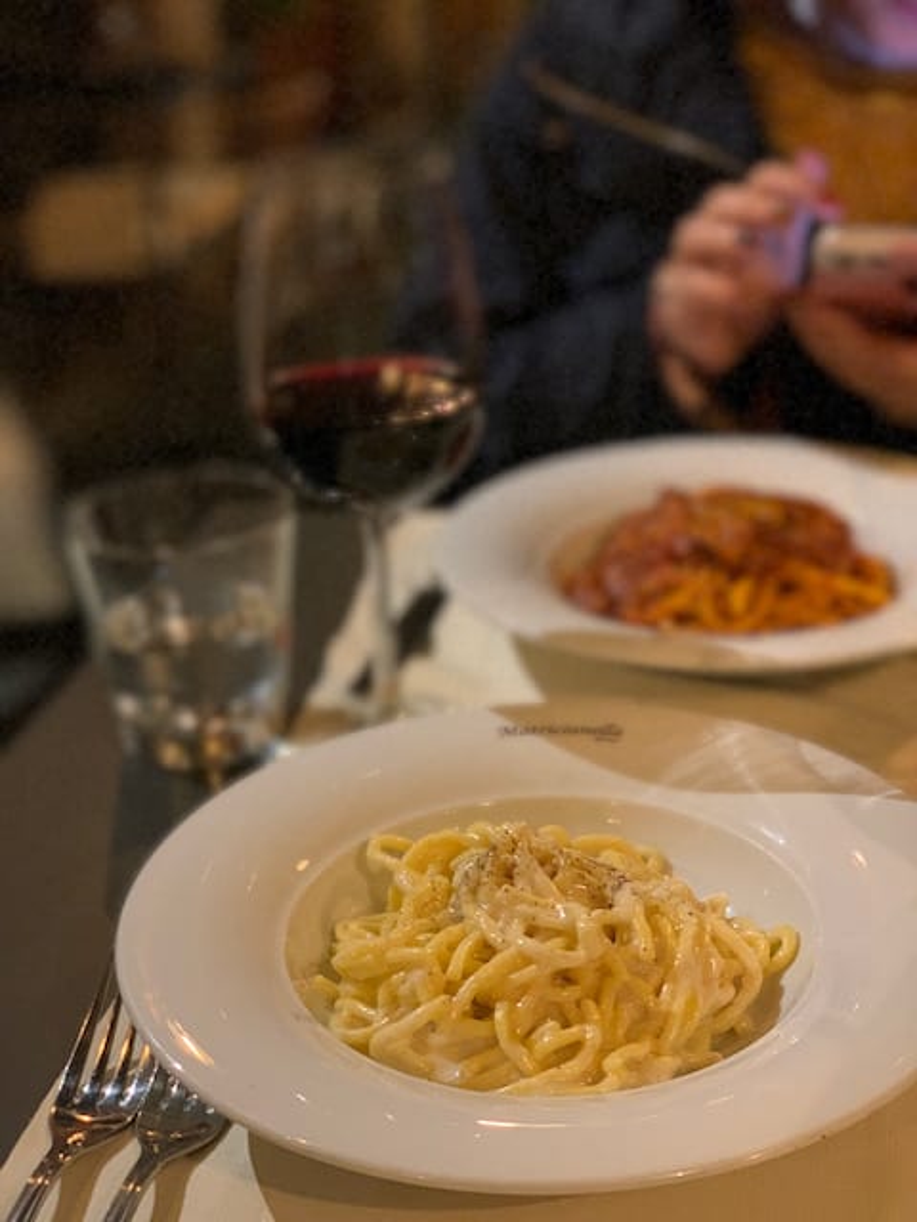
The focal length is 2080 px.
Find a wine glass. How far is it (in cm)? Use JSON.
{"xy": [354, 352], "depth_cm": 81.7}
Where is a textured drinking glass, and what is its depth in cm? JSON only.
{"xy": [190, 608], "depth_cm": 78.6}
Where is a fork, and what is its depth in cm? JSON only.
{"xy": [165, 1137], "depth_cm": 56.1}
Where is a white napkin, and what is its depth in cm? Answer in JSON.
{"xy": [451, 646], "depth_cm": 83.0}
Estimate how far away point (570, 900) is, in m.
0.592
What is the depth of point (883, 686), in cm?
77.6
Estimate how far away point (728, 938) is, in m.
0.588
